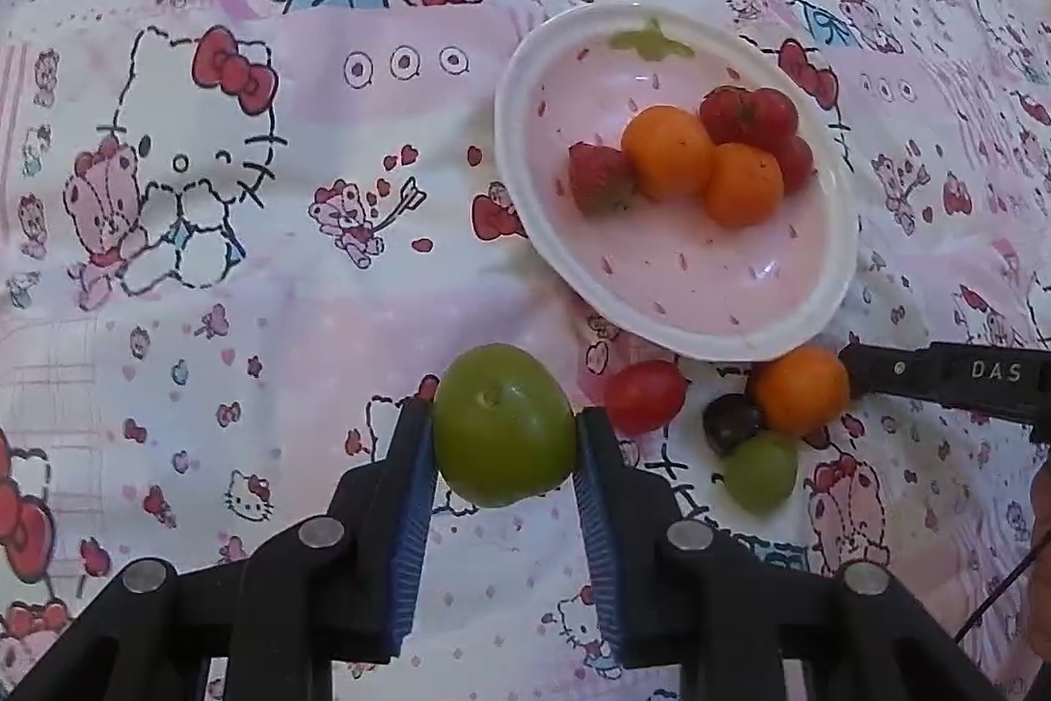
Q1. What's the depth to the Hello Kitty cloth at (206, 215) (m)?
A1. Around 0.225 metres.

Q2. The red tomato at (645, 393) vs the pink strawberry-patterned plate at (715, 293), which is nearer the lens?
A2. The red tomato.

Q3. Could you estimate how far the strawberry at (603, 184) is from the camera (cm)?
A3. Around 25.0 centimetres.

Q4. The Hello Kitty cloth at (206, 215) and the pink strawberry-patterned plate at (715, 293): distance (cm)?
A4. Around 23.1 centimetres.

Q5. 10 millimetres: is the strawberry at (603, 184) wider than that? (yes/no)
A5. Yes.

